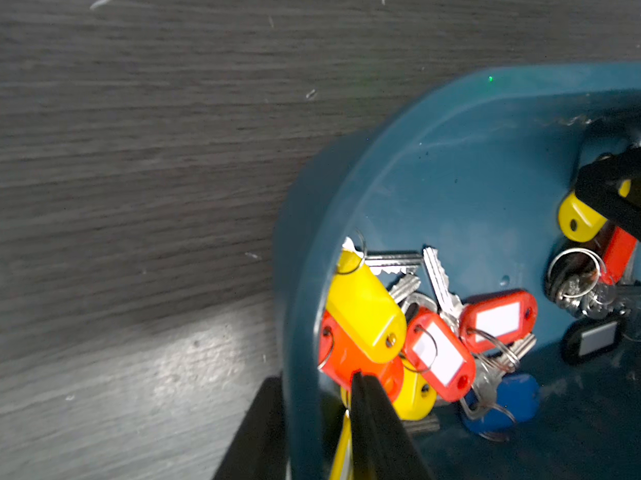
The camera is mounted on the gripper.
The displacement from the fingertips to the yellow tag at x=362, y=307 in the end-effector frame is 17 mm to the right, 10 mm up and 24 mm forward.
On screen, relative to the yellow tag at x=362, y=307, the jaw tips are lower.
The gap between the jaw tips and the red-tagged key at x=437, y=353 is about 60 mm.
